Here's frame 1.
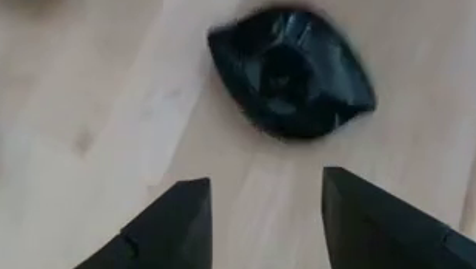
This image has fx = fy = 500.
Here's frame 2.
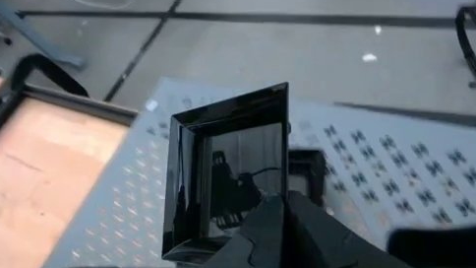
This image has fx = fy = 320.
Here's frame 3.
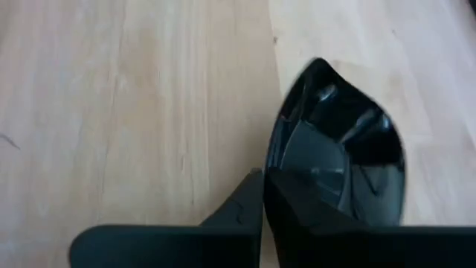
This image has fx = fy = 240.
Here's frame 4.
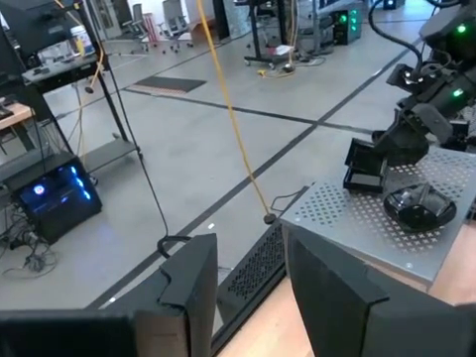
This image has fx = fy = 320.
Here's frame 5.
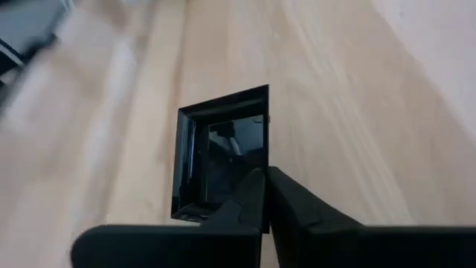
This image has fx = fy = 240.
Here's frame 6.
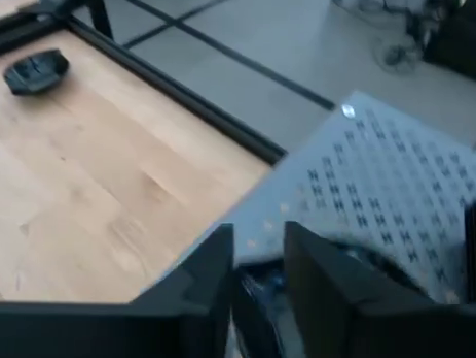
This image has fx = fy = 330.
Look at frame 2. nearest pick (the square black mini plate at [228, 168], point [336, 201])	The square black mini plate at [228, 168].
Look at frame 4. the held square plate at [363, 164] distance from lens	560 millimetres.
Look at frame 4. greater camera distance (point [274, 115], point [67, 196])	Point [274, 115].
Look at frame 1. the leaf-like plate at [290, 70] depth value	302 millimetres.
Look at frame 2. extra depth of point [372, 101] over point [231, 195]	1180 millimetres.
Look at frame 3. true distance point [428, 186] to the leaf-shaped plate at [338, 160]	95 millimetres.
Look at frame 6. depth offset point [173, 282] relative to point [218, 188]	-327 millimetres.
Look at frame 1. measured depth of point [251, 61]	298 millimetres.
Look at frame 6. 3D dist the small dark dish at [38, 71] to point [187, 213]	309 millimetres.
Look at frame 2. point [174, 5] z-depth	2308 millimetres.
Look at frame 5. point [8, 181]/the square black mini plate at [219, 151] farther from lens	Point [8, 181].
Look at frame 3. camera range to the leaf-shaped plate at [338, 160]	129 millimetres.
